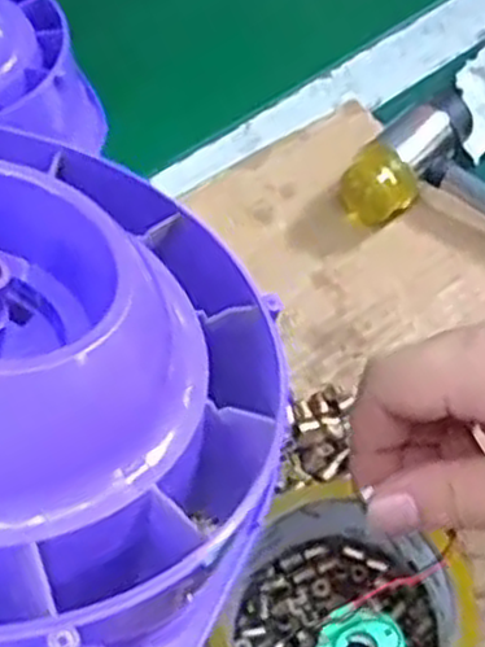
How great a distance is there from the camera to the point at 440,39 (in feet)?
1.83

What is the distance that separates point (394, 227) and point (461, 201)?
0.04 metres

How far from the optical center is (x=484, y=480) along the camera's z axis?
27.8cm

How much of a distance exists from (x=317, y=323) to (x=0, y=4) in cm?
23.7

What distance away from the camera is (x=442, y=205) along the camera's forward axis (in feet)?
1.53

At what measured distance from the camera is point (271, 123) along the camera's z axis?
515 mm

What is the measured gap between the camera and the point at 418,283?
0.45 m

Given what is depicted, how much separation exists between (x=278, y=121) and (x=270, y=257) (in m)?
0.10

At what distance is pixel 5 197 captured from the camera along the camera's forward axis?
19.4cm

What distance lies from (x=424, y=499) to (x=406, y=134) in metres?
0.23

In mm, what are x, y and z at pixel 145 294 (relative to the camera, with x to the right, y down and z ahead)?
(-20, -6, 202)

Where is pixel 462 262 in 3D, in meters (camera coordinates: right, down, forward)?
(0.106, -0.029, 0.450)

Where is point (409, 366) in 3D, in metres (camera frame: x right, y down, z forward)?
(0.050, 0.013, 0.277)

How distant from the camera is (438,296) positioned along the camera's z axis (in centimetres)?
44.1

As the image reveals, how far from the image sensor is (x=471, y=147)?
50.6 centimetres

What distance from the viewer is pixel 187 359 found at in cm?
20.2

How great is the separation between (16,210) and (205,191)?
11.43 inches

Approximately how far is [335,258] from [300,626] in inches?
7.11
